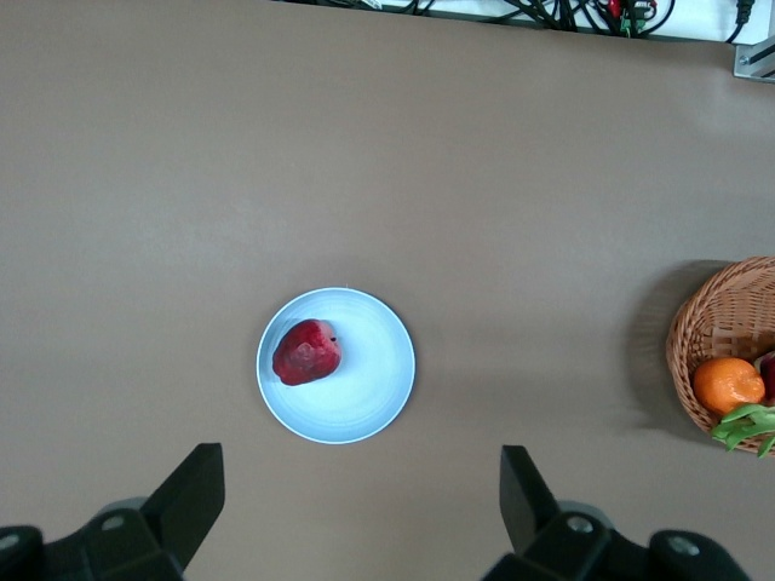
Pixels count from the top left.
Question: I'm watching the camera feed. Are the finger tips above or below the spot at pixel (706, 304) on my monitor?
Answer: below

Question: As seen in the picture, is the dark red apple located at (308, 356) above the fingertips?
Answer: yes

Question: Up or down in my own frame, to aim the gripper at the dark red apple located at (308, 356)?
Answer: down

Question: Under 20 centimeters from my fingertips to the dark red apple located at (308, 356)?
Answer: no

